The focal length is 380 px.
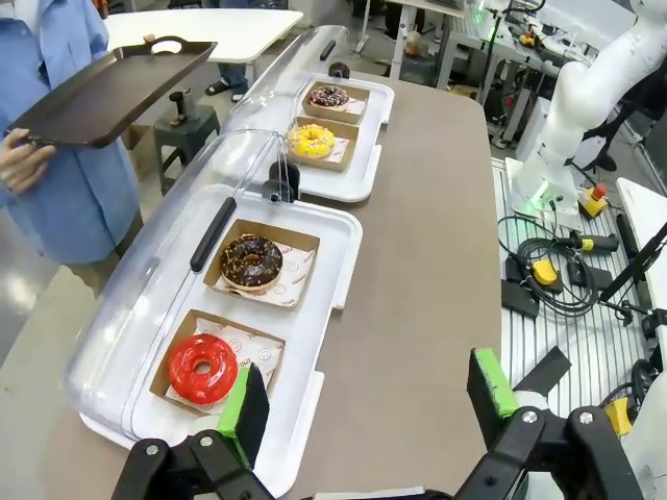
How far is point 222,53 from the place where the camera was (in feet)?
3.596

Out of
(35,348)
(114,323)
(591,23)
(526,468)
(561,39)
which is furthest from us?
(561,39)

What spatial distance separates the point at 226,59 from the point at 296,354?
39.54 inches

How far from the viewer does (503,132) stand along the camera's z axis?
2386 millimetres

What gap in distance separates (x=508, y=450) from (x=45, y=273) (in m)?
2.054

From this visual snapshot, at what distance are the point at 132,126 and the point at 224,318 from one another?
192.5 cm

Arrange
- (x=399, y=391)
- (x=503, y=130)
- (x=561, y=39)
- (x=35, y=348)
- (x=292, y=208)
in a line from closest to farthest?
(x=399, y=391)
(x=292, y=208)
(x=35, y=348)
(x=561, y=39)
(x=503, y=130)

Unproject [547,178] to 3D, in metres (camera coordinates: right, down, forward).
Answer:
(0.557, -0.197, 0.859)

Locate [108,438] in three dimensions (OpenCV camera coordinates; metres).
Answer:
(-0.283, 0.233, 0.380)

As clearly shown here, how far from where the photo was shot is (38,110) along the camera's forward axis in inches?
19.01

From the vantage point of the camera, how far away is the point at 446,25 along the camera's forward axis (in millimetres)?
2123

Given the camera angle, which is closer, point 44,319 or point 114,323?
point 114,323

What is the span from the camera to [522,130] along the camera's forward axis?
233.0cm

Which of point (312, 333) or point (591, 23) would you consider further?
point (591, 23)

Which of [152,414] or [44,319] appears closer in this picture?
[152,414]

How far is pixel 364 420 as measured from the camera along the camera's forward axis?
0.451m

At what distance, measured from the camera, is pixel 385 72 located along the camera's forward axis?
319.0 cm

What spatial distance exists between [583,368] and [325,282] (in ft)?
1.937

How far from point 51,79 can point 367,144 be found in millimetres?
661

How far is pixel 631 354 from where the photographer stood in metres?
0.682

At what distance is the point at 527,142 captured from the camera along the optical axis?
2.114 metres

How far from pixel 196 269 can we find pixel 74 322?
1.475 metres

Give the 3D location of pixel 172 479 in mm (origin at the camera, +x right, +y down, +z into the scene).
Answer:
(-44, 62, 84)
